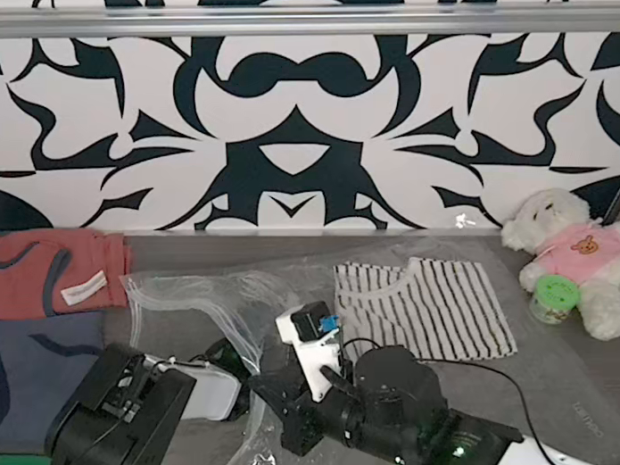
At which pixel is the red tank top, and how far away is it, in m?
(55, 272), 1.117 m
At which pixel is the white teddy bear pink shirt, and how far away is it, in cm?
(606, 266), 107.7 cm
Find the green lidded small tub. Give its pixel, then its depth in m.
(553, 301), 1.076 m
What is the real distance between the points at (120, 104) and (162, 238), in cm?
25.6
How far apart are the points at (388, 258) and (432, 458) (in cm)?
60.6
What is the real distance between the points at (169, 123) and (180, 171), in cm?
9.4
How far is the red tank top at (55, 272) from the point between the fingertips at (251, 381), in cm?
51.2
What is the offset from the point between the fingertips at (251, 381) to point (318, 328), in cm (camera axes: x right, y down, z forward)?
6.6, -6.2, -10.6
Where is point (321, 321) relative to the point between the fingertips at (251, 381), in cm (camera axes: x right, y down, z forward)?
6.9, -6.9, -10.2
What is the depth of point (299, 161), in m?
1.15
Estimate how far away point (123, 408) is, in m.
0.66
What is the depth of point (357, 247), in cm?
120.4
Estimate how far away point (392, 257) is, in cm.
117.6
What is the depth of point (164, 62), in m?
1.00
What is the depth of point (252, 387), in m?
0.74
